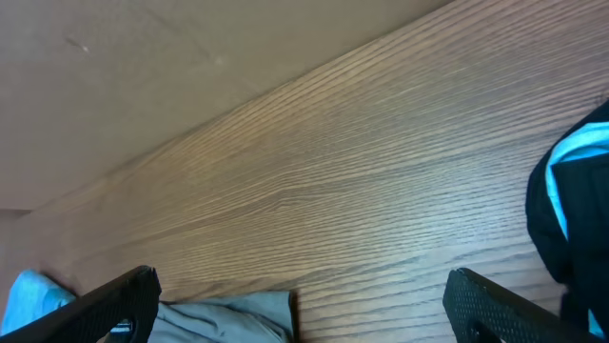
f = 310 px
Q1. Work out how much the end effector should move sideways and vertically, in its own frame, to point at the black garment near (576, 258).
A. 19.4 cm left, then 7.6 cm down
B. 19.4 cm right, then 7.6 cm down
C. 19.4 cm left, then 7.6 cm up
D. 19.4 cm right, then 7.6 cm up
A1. B.

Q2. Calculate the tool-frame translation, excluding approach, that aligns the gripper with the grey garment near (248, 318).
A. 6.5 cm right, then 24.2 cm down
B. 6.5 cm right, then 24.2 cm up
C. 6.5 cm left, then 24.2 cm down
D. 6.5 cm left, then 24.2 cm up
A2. C.

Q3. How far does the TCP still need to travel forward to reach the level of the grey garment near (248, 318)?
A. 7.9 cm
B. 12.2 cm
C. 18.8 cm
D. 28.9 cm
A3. C.

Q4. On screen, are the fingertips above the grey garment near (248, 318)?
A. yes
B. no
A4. A.

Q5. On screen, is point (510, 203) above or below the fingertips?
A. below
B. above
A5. B.

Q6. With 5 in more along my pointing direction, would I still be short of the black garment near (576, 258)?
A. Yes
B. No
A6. B.

